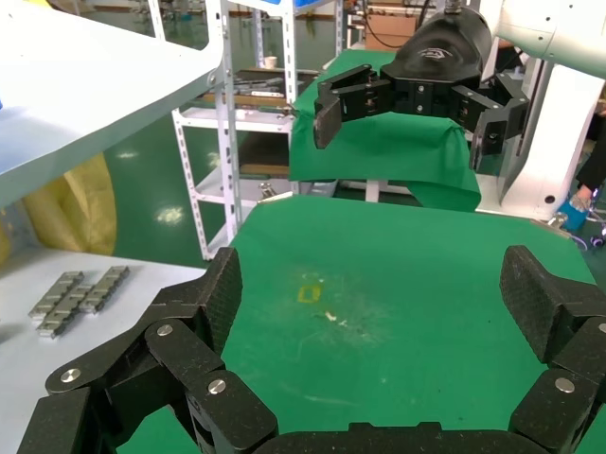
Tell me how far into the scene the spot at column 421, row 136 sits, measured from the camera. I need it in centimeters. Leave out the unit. 125.4
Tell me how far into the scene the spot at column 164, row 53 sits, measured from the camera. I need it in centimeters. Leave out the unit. 55.3
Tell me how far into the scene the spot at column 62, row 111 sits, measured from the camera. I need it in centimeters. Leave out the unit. 43.6
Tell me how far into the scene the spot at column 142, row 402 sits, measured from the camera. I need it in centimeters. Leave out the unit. 10.5
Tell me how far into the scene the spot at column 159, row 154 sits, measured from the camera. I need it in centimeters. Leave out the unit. 278.9
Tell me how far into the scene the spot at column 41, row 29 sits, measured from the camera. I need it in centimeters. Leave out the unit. 54.4
